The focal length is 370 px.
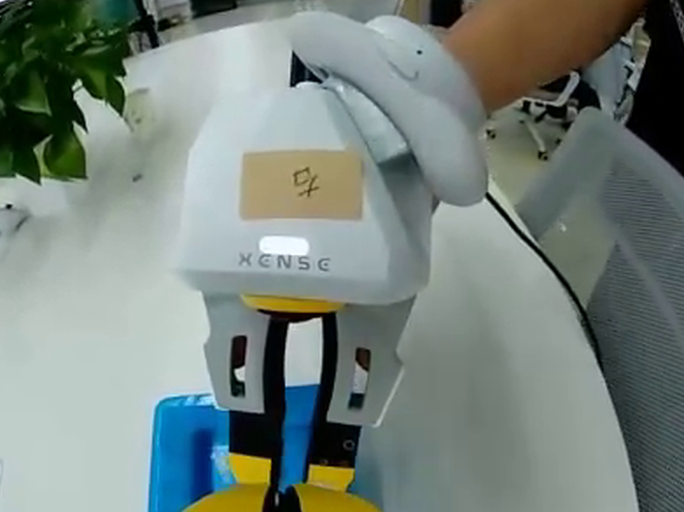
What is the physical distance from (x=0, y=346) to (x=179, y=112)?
54.0 cm

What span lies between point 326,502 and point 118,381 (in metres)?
0.264

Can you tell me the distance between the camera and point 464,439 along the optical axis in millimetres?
234

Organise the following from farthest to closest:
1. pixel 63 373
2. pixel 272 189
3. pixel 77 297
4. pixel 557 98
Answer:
pixel 557 98, pixel 77 297, pixel 63 373, pixel 272 189

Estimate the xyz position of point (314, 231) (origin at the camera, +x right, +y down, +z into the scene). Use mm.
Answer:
(-6, -5, 76)

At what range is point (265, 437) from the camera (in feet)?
0.470

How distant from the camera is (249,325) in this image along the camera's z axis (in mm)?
144

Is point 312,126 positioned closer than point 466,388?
Yes

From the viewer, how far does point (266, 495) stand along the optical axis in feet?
0.312

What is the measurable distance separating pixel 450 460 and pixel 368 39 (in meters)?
0.251

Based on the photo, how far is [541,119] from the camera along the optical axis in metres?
1.927

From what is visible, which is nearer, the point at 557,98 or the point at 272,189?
the point at 272,189

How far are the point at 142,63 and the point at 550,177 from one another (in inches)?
52.47

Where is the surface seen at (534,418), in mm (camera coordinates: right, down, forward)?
(156, 117, 241)

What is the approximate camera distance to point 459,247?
1.192 feet

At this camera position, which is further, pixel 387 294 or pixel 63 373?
pixel 63 373

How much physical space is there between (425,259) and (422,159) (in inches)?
1.18

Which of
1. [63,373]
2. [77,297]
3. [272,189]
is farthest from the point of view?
[77,297]

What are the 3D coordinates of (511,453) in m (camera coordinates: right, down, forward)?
(0.132, 0.136, 0.224)

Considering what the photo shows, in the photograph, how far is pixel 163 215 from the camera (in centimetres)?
41.7

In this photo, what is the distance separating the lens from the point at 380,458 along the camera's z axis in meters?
0.227

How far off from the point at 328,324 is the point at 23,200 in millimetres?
610

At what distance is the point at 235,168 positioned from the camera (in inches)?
3.10
